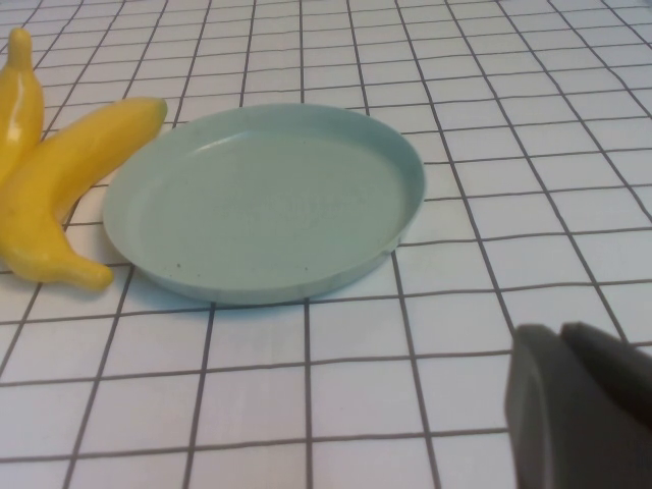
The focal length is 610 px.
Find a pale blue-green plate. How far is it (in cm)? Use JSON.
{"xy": [263, 204], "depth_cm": 37.0}
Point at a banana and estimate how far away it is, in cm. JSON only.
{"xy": [87, 150], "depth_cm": 37.1}
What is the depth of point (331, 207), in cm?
36.6
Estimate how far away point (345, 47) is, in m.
0.545
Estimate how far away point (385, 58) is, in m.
0.526
